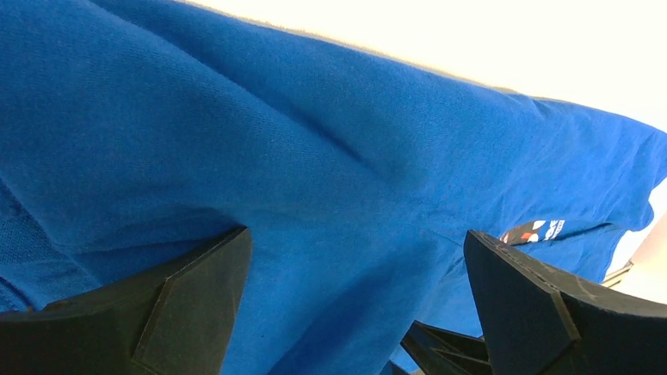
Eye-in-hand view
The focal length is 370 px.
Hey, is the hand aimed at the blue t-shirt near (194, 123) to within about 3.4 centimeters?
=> No
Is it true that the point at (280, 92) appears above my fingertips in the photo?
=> Yes
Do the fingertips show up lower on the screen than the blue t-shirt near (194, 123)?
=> Yes
